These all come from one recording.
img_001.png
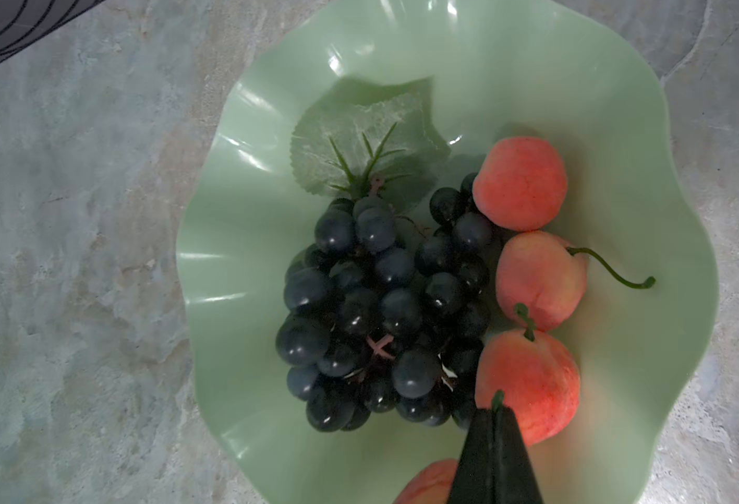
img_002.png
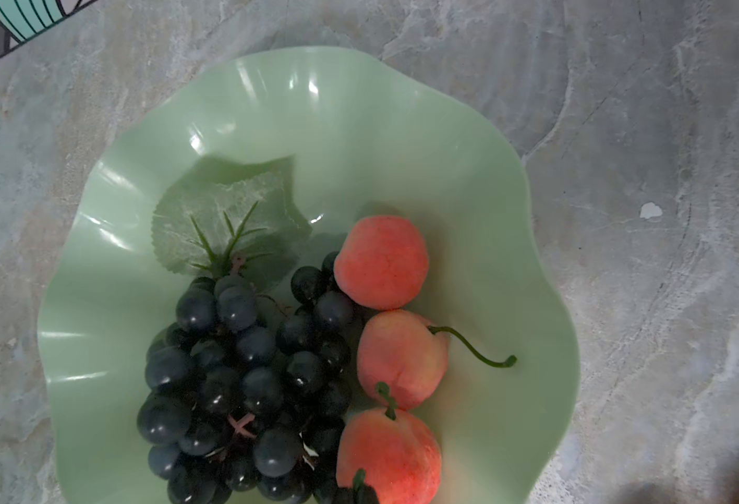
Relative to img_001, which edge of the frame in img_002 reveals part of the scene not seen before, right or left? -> right
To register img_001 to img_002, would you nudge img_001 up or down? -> down
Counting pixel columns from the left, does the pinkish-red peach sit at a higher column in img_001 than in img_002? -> yes
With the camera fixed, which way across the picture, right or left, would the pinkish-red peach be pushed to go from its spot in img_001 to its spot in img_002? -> left
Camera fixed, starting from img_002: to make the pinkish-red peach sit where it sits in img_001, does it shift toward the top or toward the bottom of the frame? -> toward the top
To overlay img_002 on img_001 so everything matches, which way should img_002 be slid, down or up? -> up
